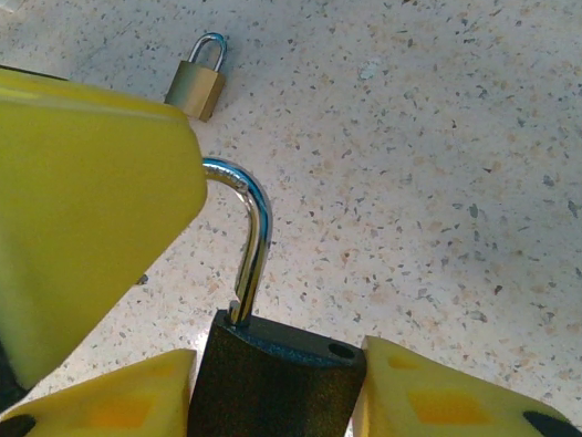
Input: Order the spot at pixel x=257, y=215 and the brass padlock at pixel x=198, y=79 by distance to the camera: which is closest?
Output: The spot at pixel x=257, y=215 is the nearer one.
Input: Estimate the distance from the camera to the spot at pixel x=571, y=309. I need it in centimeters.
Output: Around 15.2 centimeters.
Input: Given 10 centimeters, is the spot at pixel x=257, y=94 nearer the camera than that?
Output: No
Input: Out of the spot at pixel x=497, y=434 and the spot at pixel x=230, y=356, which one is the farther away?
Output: The more distant is the spot at pixel x=230, y=356.
